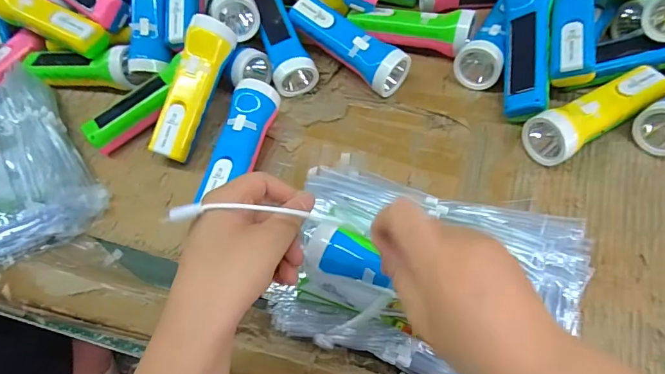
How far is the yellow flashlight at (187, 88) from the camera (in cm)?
45.4
